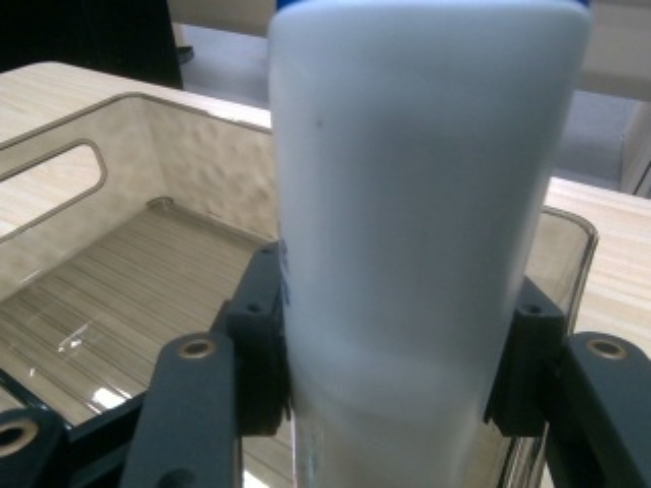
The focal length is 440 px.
<question>i need the depth for the white bottle near x=416, y=234
Use centimeters.</question>
<answer>About 5.4 cm</answer>
<question>Do you think the spot at x=582, y=389 or the spot at x=232, y=253 is closer to the camera?</question>
<answer>The spot at x=582, y=389</answer>
<question>dist the spot at x=249, y=94 to the white bottle near x=416, y=234 (centimeters)?</question>
<answer>About 215.9 cm</answer>
<question>Work out whether the spot at x=645, y=320 or the spot at x=338, y=112 is the more distant one.</question>
<answer>The spot at x=645, y=320</answer>
